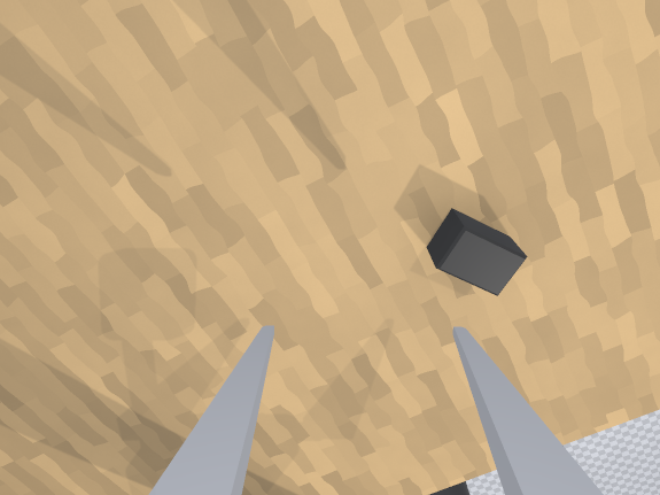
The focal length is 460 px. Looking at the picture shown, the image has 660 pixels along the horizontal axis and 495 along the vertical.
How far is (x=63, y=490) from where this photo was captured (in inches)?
13.01

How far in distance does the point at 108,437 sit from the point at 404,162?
260 mm

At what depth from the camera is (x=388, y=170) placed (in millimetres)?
228

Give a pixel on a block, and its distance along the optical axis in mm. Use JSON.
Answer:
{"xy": [475, 253], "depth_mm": 221}

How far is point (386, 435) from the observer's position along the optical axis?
311mm

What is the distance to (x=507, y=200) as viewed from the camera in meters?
0.24

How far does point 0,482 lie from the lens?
1.068ft

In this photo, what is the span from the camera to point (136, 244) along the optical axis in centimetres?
24.5

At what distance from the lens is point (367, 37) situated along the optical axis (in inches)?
7.91

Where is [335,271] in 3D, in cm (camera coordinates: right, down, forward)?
(0.3, 1.3, 25.4)

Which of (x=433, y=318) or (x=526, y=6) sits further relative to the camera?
(x=433, y=318)

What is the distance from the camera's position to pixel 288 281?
0.26 meters

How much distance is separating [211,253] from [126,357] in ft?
0.30

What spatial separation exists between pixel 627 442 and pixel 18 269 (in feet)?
6.68

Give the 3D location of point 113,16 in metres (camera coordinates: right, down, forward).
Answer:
(-0.093, -0.099, 0.196)

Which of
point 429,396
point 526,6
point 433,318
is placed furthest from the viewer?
point 429,396

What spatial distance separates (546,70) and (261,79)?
5.18 inches
